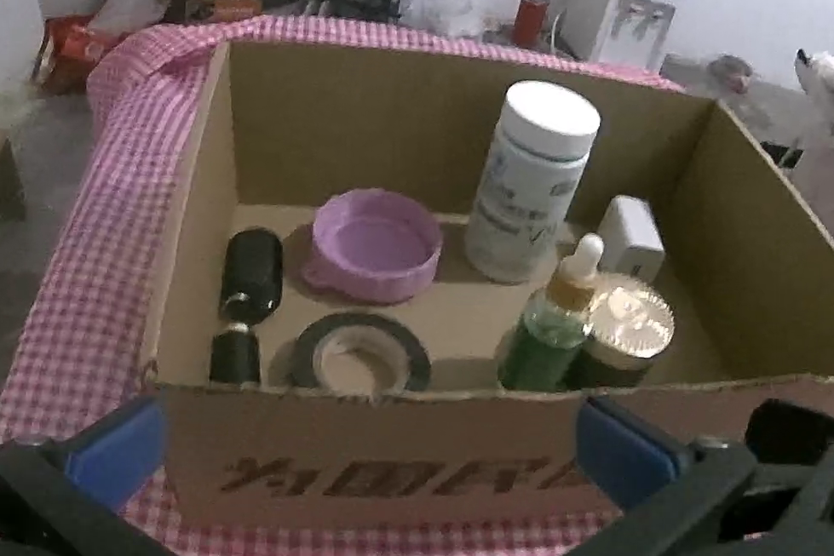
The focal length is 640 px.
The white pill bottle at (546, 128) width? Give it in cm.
5.4 centimeters or so.

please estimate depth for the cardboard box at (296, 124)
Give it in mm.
Roughly 387 millimeters.

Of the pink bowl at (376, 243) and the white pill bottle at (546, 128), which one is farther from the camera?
The more distant is the pink bowl.

